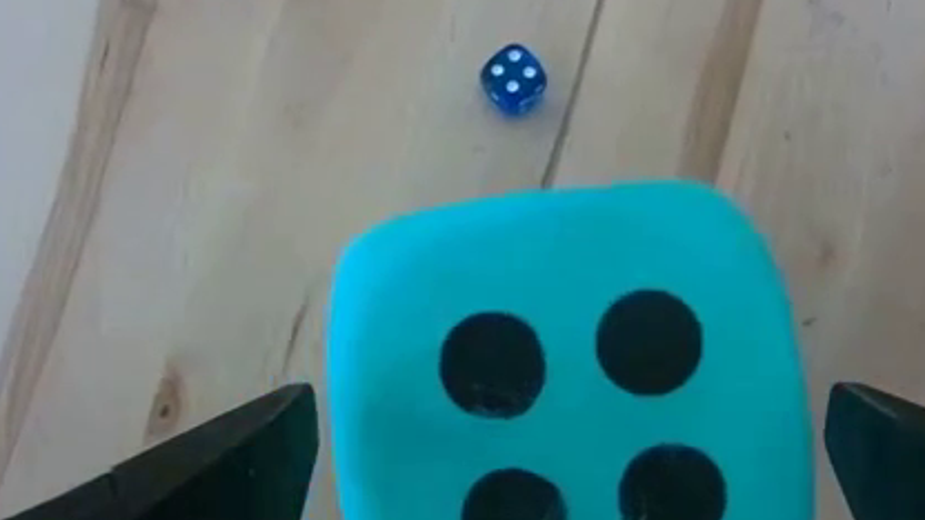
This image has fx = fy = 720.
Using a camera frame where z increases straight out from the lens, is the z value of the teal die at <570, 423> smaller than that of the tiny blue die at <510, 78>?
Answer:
yes
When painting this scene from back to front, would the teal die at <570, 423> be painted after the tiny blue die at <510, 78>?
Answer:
yes
